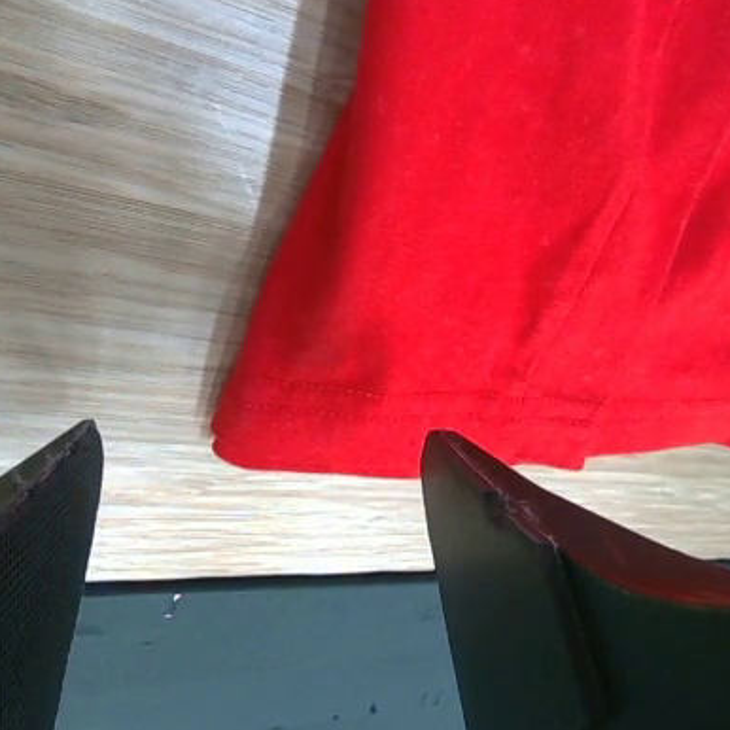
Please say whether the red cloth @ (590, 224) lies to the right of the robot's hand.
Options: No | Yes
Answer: Yes
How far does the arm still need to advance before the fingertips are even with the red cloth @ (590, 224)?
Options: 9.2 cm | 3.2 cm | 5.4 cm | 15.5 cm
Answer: 5.4 cm
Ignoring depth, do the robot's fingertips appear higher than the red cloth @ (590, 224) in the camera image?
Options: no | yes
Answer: no
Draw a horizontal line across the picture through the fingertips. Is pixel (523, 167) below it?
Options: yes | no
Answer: no
